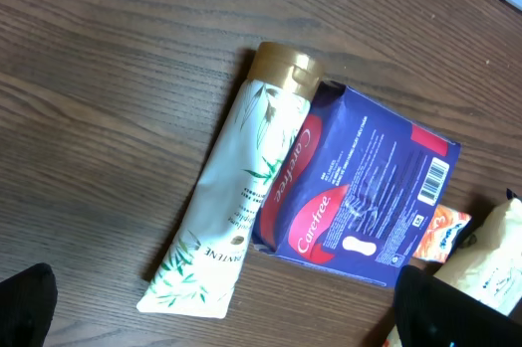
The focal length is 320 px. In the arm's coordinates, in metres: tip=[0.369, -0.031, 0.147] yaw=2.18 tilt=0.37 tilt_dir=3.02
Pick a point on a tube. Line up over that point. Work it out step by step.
Tube: pixel (191, 287)
Where the gripper would land: (168, 177)
Offset right in the picture ≈ 0.012 m
Offset up in the picture ≈ -0.075 m
Picture right, in the arm's axes = (cos(yaw), sin(yaw)) = (cos(2.18), sin(2.18)) = (-0.572, 0.820)
Picture up, in the arm's axes = (-sin(yaw), cos(yaw)) = (-0.820, -0.572)
Move = offset right × picture right + offset up × picture up = 0.012 × (-0.572, 0.820) + (-0.075) × (-0.820, -0.572) = (0.055, 0.053) m
Goal = tip + move = (0.369, -0.031) + (0.055, 0.053) = (0.424, 0.022) m
Distance to move = √(0.055² + 0.053²) = 0.076 m
Already lined up (within 0.02 m)? 0.076 ≥ 0.02, so no
